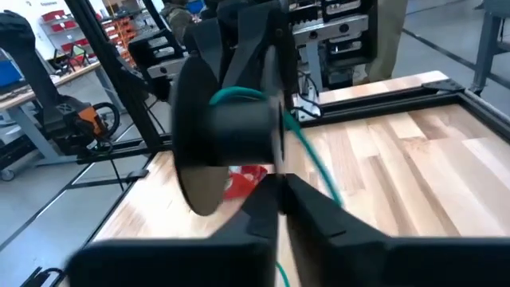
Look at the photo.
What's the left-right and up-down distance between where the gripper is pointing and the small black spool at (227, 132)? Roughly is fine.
Left by 21 mm, up by 23 mm
